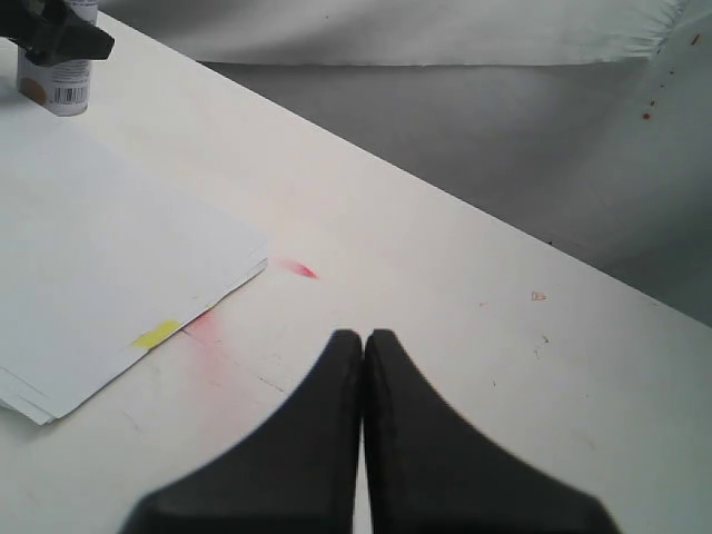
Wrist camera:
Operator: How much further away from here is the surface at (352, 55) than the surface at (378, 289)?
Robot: 45 centimetres.
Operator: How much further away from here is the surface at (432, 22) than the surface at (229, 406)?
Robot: 53 centimetres.
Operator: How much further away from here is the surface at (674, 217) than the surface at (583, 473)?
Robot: 49 centimetres.
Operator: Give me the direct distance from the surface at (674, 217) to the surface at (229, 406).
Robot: 80 centimetres.
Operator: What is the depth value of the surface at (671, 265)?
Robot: 89 centimetres.
